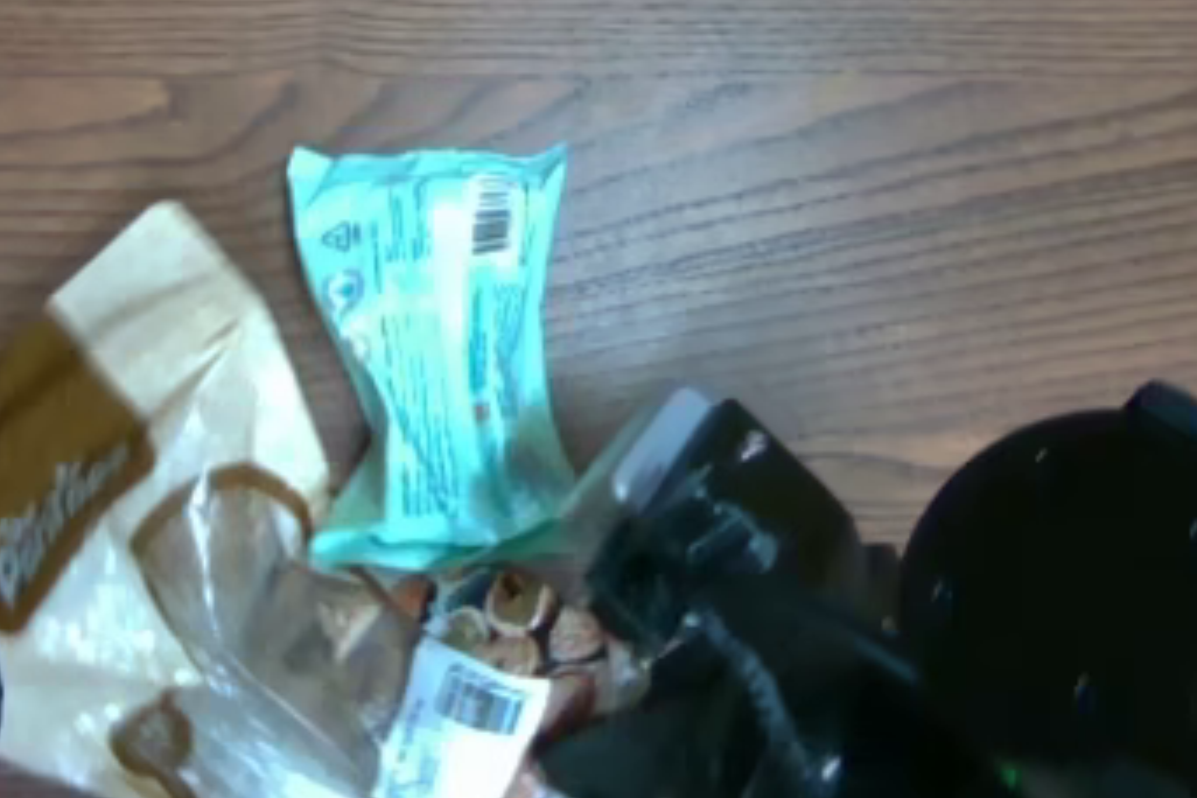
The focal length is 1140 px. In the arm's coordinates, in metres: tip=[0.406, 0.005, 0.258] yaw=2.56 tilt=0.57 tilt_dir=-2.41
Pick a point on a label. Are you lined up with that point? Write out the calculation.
Label: pixel (470, 719)
Going straight down, the gripper lands at: (443, 451)
Offset right in the picture ≈ 0.008 m
Offset up in the picture ≈ -0.072 m
Picture right, in the arm's axes = (cos(yaw), sin(yaw)) = (cos(2.56), sin(2.56)) = (-0.836, 0.549)
Picture up, in the arm's axes = (-sin(yaw), cos(yaw)) = (-0.549, -0.836)
Move = offset right × picture right + offset up × picture up = 0.008 × (-0.836, 0.549) + (-0.072) × (-0.549, -0.836) = (0.033, 0.065) m
New position = tip + move = (0.406, 0.005) + (0.033, 0.065) = (0.439, 0.070) m
Length of the move = √(0.033² + 0.065²) = 0.073 m
Lined up (within 0.02 m)? 0.073 ≥ 0.02, so no
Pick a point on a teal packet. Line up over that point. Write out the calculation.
Teal packet: pixel (421, 229)
Going straight down, the gripper lands at: (443, 451)
Offset right in the picture ≈ -0.008 m
Offset up in the picture ≈ 0.064 m
Picture right, in the arm's axes = (cos(yaw), sin(yaw)) = (cos(2.56), sin(2.56)) = (-0.836, 0.549)
Picture up, in the arm's axes = (-sin(yaw), cos(yaw)) = (-0.549, -0.836)
Move = offset right × picture right + offset up × picture up = -0.008 × (-0.836, 0.549) + 0.064 × (-0.549, -0.836) = (-0.028, -0.058) m
New position = tip + move = (0.406, 0.005) + (-0.028, -0.058) = (0.378, -0.053) m
Length of the move = √((-0.028)² + (-0.058)²) = 0.064 m
Lined up already (within 0.02 m)? 0.064 ≥ 0.02, so no
